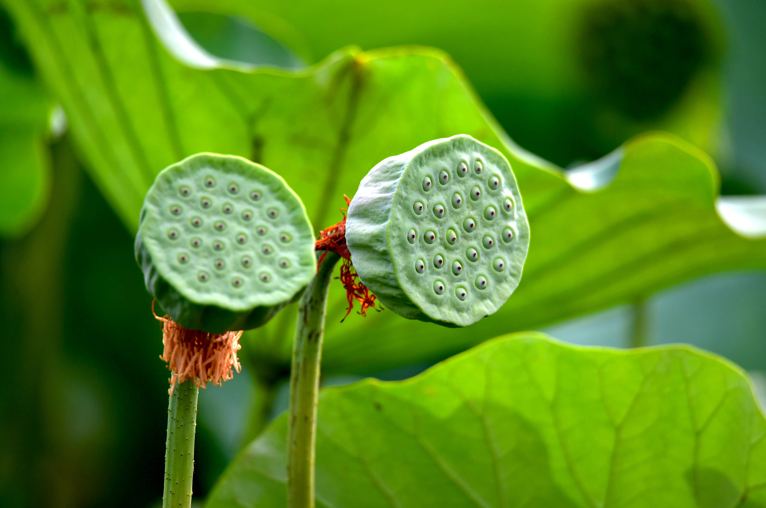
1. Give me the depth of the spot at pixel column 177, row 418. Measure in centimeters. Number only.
43.2
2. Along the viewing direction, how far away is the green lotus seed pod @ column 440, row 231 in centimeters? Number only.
42.6
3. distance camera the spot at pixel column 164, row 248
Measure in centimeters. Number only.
39.9
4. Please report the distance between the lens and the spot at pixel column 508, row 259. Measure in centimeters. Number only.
44.3
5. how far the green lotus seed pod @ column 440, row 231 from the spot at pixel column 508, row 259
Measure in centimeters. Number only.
4.2
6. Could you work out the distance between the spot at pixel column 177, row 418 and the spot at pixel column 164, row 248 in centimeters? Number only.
9.0
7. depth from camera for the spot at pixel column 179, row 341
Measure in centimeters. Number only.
43.1
